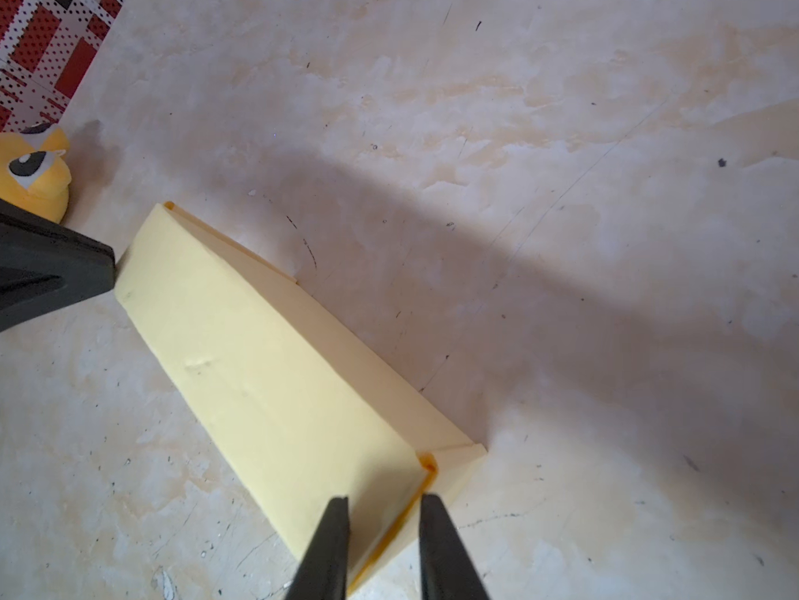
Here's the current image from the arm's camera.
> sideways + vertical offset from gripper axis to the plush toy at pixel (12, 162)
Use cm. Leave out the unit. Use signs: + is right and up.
(-30.5, 4.3)
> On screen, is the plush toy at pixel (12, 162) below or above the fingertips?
above
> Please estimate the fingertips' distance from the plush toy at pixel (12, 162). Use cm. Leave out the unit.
41.0
